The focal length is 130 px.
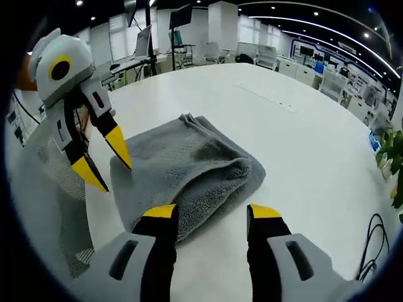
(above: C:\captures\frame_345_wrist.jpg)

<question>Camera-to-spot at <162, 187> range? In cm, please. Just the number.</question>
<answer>14.4</answer>
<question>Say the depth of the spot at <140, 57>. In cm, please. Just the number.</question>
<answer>70.4</answer>
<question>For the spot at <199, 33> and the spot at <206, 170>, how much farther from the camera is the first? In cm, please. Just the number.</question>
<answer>337.5</answer>
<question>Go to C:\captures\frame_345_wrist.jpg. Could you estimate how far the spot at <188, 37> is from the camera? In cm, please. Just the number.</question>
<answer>347.2</answer>
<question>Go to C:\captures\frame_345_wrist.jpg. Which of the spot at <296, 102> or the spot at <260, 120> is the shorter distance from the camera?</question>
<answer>spot at <260, 120></answer>
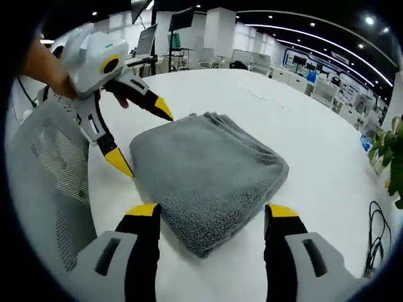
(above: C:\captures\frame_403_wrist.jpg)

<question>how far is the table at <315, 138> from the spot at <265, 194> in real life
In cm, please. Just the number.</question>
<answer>30.9</answer>
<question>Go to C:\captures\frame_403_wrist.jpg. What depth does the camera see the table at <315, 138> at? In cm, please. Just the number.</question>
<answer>29.8</answer>
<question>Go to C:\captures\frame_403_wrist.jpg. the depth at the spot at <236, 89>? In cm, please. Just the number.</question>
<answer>53.0</answer>
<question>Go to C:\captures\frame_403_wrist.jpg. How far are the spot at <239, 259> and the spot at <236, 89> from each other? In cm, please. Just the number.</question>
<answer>57.4</answer>
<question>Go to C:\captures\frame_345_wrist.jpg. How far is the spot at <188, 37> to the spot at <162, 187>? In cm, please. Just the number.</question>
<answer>518.0</answer>
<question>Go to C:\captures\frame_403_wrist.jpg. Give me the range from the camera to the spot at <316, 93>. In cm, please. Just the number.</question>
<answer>168.1</answer>
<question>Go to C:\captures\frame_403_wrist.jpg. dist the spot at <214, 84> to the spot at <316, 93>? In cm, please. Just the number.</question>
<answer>235.8</answer>
